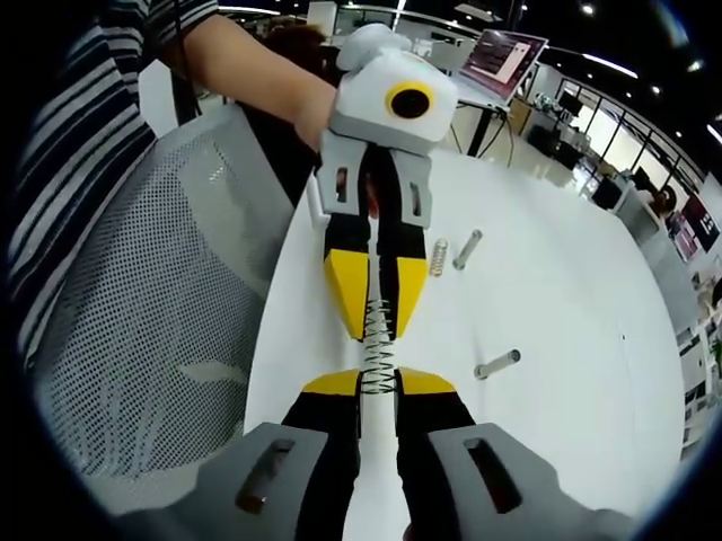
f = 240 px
<question>Which has the larger distance to the camera, the bare pin at (467,249) or the point at (514,132)?</question>
<answer>The point at (514,132)</answer>
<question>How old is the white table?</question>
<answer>I can't tell the table's age from the photo.</answer>
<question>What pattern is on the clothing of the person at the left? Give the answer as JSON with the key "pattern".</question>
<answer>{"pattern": "stripes"}</answer>
<question>Need depth of the spot at (440,254) from the camera. Roughly is fine.</question>
<answer>Around 0.29 m</answer>
<question>Tell me the distance from the viewpoint to the point at (390,143). Roughly is fine.</question>
<answer>Around 0.14 m</answer>
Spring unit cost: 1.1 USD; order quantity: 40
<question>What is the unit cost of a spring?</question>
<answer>1.1 USD</answer>
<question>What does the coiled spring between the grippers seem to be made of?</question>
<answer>It seems to be made of metal wire.</answer>
